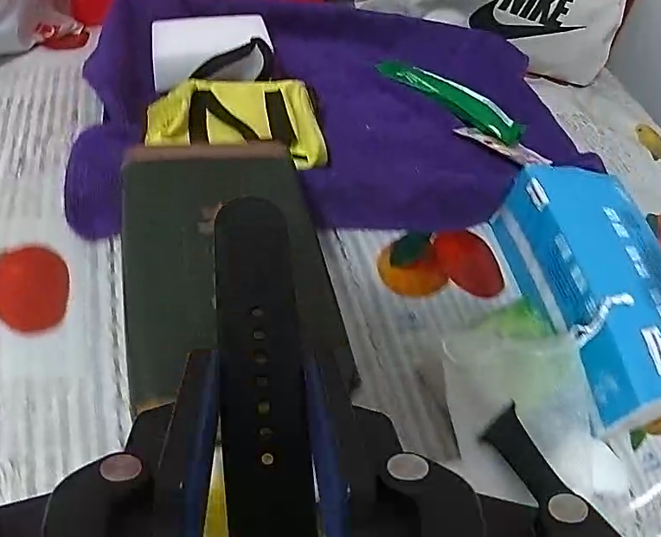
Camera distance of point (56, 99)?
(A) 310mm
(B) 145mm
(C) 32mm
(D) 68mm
(A)
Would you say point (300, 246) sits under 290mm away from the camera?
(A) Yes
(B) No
(A)
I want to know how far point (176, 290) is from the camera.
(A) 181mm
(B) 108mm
(A)
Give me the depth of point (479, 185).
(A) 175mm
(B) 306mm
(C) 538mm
(B)
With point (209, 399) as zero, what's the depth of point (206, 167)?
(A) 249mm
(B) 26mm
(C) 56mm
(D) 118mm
(D)
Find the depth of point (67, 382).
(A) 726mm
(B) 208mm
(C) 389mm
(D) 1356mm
(B)
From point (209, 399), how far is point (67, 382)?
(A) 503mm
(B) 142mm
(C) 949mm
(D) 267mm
(B)
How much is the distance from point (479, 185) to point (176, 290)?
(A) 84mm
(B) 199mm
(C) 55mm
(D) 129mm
(B)
